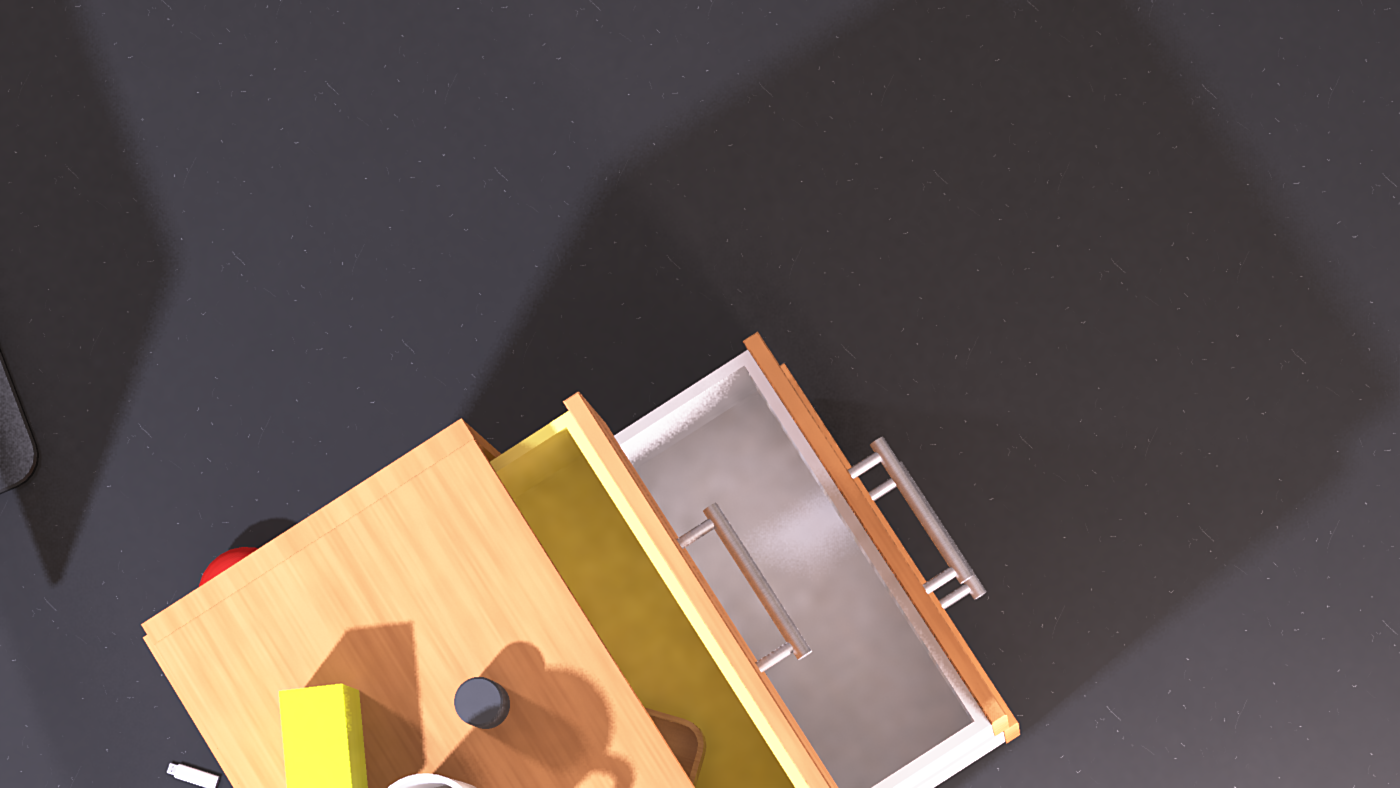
> Estimate the camera's range to the spot at (753,463). In m, please. Just the number.
2.70
> Checking: how far is the spot at (217,785) from my camera right now in m? Just the number.
2.90
> How far does the camera sit from the cylinder at pixel (482,703) in m? Just the number.
2.32
> distance camera the spot at (184,767)
In m, please. Just the number.
2.89
> Estimate depth: the plug at pixel (193,775). In m, please. Just the number.
2.89
> Is the camera more than 6m away from the spot at (1336,366)? Answer yes or no.
No.
